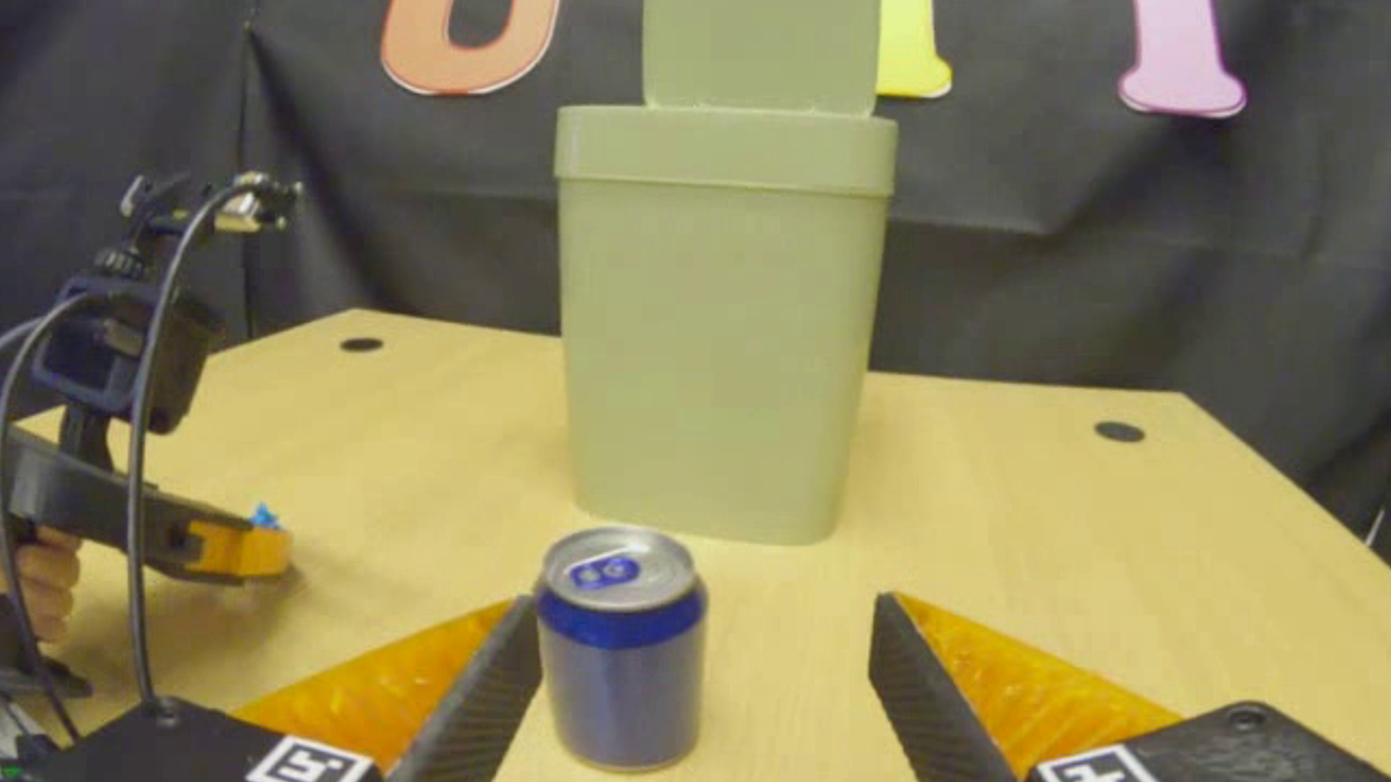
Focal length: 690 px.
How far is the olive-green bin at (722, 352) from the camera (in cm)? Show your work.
True size ≈ 18.6 cm
Edges: (558, 205), (885, 241)
Size in pixels = sqrt((885 - 558)^2 + (241 - 205)^2) = 329 px
Distance from the camera = focal length * true size / size in pixels = 690 * 18.6 / 329 = 39.0 cm
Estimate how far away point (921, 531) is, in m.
0.436
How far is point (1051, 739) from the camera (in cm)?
7.9
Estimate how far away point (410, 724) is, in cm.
8.6
